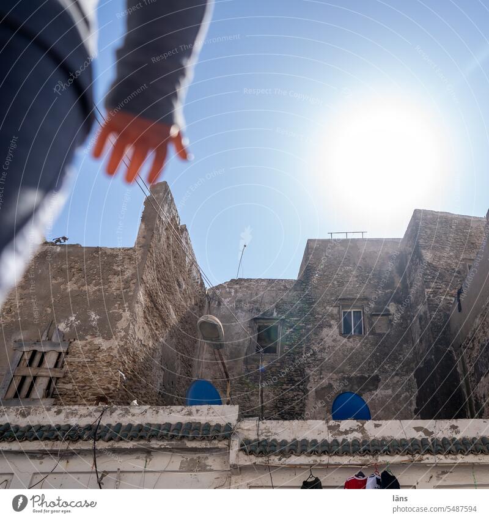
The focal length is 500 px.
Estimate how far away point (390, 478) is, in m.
7.391
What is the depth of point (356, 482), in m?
7.551
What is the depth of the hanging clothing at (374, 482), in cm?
744.9
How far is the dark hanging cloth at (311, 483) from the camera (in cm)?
757.0
